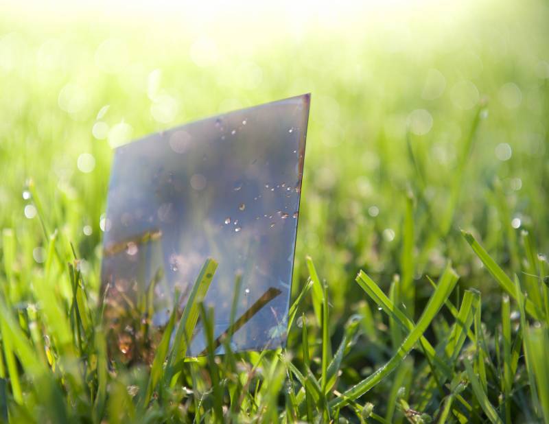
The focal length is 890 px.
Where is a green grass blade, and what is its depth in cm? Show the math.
Pixel: (403, 347)
Opposite edges: (333, 407), (457, 278)
Size in the image = sqrt((457 - 333)^2 + (407 - 278)^2) = 179 px
Actual size ≈ 5.3 cm
Depth = focal length * actual size / size in the image = 890 * 5.3 / 179 = 26.4 cm
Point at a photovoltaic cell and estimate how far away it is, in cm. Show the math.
Pixel: (202, 222)
Opposite edges: (126, 362), (278, 101)
Size in the image = sqrt((278 - 126)^2 + (362 - 101)^2) = 302 px
Actual size ≈ 9.8 cm
Depth = focal length * actual size / size in the image = 890 * 9.8 / 302 = 28.9 cm
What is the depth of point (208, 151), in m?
0.294
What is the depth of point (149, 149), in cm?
31.2
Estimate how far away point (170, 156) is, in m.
0.307
